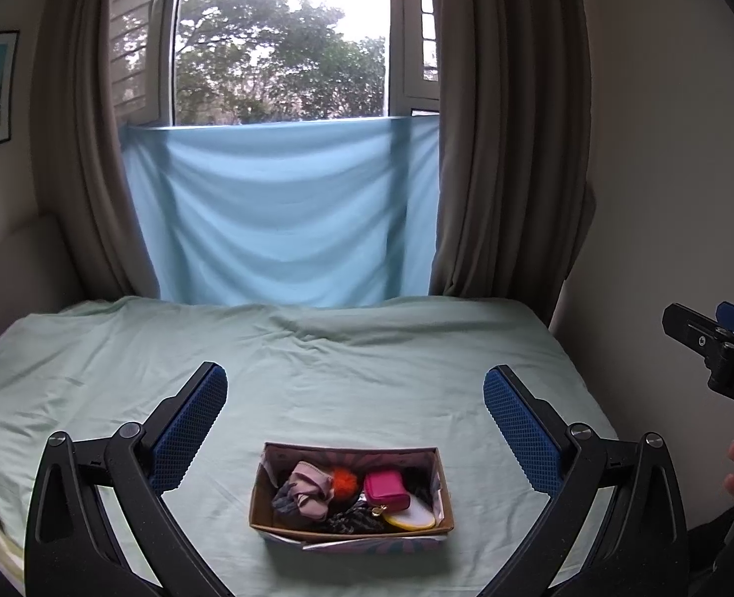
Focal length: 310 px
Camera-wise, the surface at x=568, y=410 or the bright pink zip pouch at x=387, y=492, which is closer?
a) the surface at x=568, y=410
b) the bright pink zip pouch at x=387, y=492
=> b) the bright pink zip pouch at x=387, y=492
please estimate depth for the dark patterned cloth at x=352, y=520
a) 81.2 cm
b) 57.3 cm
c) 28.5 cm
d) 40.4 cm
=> d) 40.4 cm
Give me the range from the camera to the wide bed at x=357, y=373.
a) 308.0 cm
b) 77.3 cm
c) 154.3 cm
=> b) 77.3 cm
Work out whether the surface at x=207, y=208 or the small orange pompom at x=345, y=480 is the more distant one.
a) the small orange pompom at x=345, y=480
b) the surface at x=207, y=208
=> b) the surface at x=207, y=208
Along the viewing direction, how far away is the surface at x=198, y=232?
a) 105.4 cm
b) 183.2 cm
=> a) 105.4 cm
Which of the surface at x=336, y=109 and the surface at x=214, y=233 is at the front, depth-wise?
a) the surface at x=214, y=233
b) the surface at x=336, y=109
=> b) the surface at x=336, y=109
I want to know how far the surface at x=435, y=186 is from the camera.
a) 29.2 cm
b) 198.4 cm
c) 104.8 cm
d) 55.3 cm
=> c) 104.8 cm
